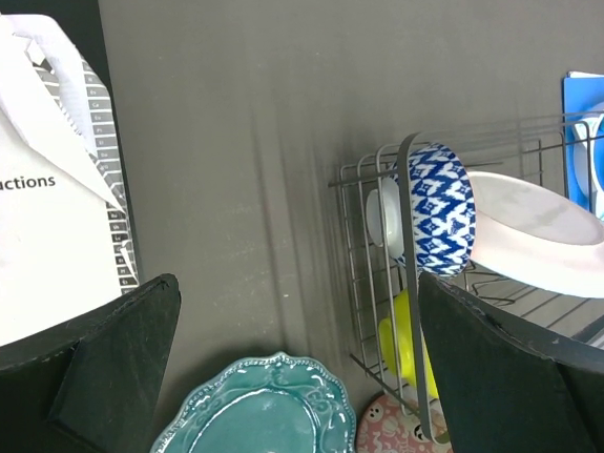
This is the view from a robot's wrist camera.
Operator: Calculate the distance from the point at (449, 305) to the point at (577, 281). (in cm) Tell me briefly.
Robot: Somewhere around 24.4 centimetres.
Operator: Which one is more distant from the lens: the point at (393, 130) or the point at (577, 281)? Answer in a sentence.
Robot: The point at (393, 130) is deeper.
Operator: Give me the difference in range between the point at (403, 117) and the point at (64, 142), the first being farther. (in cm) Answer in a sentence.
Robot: The point at (403, 117) sits 20.7 centimetres further back.
